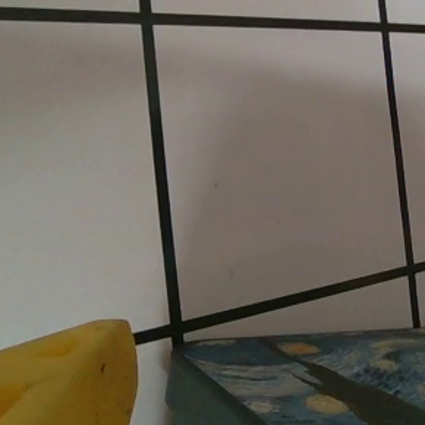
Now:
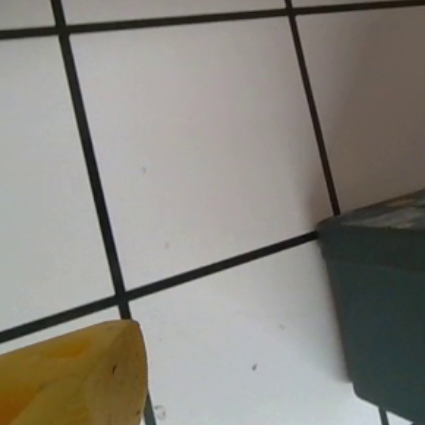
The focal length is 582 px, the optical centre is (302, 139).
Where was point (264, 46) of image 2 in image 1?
[356, 62]
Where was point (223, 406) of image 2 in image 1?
out of view
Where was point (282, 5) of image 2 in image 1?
[378, 19]
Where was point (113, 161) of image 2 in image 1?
[187, 175]
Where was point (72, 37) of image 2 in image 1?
[158, 29]
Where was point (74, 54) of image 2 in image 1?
[158, 49]
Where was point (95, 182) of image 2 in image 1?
[166, 196]
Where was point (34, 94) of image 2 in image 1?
[111, 90]
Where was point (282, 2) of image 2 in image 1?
[378, 16]
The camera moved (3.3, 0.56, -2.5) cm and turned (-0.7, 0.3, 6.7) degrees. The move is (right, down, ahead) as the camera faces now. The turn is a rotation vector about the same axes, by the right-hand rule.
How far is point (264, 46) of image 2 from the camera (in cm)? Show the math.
Match in image 1: (356, 62)
Lens distortion: small
Without the rotation = (356, 62) rotated by (0.7, -0.3, -6.7) degrees = (343, 49)
Parallax in x = 343 - 264 = 79 px
Pixels from centre = 343 - 302 = 41 px
Depth = (focal length * move right - pixels from centre * move ahead) / parallax = (582 * 3.3 - 41 * (-2.5)) / 79 = (1920.6 - (-102.5)) / 79 = 2023.1 / 79 = 25.6 cm
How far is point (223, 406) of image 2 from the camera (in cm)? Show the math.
Match in image 1: out of view, so can't triangulate
Depth ~ 22.3 cm
